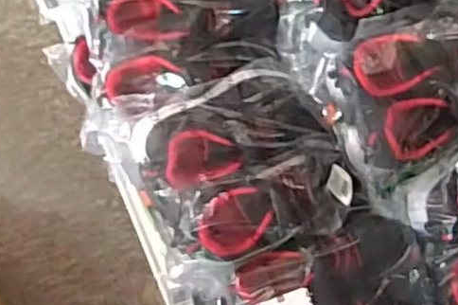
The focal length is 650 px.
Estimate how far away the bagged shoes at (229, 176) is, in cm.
63.0
